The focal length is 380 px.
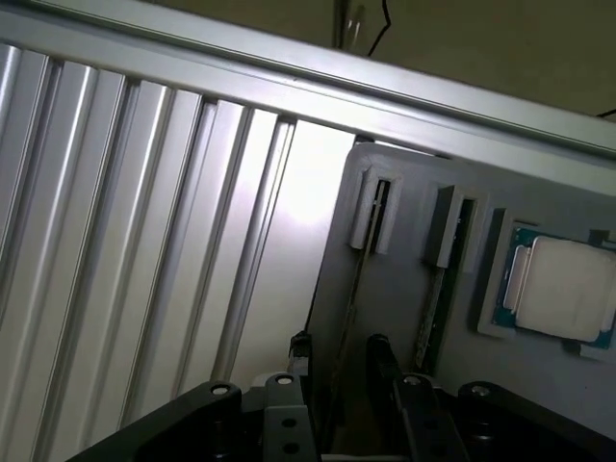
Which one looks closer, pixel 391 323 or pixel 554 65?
pixel 391 323

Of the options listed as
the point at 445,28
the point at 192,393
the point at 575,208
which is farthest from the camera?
the point at 445,28

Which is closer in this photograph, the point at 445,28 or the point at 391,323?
the point at 391,323

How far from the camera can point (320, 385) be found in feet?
0.589

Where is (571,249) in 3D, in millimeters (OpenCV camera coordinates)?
(115, 6, 163)

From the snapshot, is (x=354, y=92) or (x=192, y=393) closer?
(x=192, y=393)

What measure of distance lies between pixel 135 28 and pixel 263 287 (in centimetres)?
14.2

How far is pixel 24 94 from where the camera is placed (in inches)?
7.32

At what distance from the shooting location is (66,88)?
18.5cm

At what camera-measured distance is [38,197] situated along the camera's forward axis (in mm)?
187

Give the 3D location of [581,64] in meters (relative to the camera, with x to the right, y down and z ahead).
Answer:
(0.756, -0.469, 1.031)

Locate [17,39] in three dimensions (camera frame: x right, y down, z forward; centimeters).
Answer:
(-14.3, -9.6, 18.5)

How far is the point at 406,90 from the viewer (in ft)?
0.598

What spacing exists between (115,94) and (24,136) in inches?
2.00

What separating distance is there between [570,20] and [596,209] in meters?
1.185

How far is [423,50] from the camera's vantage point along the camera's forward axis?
40.56 inches

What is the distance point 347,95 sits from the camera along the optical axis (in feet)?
0.614

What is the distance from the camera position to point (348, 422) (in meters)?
0.180

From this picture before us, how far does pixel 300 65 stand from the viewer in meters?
0.183

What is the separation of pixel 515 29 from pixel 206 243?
47.03 inches

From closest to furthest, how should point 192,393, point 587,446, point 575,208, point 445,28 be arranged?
point 587,446 < point 192,393 < point 575,208 < point 445,28

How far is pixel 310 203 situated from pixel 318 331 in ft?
0.202

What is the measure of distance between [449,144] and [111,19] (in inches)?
6.92
